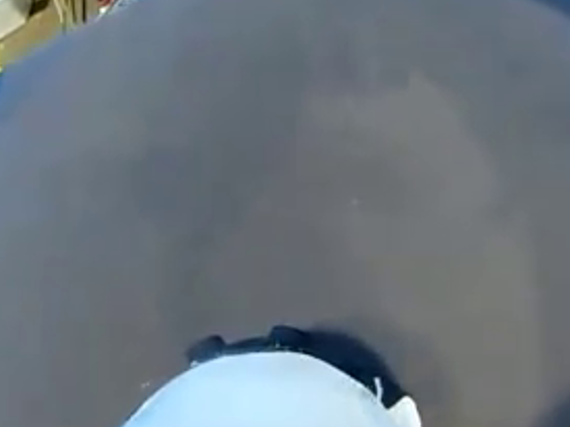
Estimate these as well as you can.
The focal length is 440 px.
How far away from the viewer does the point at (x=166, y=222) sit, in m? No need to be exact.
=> about 0.19 meters
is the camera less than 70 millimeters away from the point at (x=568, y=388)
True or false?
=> false
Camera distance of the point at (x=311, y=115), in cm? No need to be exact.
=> about 20 centimeters
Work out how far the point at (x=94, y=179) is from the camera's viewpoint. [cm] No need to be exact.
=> about 21 centimeters
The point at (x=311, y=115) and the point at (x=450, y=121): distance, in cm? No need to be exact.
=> about 6 centimeters
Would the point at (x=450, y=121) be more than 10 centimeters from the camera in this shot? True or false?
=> true
